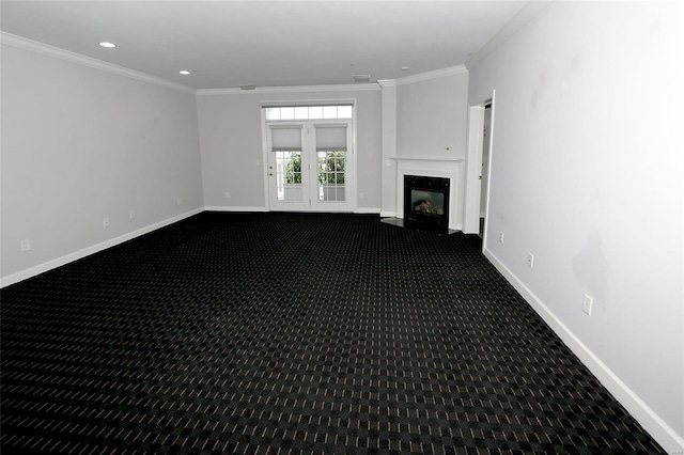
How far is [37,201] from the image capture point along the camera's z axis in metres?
4.81

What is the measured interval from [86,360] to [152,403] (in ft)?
2.77

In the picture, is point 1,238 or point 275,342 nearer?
point 275,342

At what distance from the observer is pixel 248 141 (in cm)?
885

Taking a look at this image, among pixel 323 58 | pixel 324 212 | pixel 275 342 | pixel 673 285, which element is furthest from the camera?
pixel 324 212

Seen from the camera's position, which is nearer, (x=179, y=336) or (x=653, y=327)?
(x=653, y=327)

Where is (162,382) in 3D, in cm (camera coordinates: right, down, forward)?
(-115, 100, 261)

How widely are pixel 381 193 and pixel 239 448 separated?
6.87 meters

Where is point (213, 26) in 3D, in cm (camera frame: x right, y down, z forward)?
(-130, -204, 410)

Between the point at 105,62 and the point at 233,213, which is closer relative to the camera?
the point at 105,62

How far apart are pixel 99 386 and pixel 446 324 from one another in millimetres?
2560

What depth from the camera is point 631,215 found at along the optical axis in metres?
2.28

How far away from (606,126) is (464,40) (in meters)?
2.78

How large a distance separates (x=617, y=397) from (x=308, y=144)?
737 centimetres

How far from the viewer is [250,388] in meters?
2.55

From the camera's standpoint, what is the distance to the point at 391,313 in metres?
3.65

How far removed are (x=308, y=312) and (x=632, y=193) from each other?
101 inches

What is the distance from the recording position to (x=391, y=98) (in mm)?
7926

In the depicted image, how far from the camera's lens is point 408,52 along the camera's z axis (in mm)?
5449

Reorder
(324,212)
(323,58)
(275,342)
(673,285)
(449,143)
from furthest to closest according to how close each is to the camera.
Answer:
(324,212) > (449,143) > (323,58) > (275,342) > (673,285)

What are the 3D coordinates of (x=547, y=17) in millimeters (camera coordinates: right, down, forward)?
(1732, -1768, 3414)

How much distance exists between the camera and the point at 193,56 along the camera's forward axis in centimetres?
541

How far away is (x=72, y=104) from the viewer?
5.32m
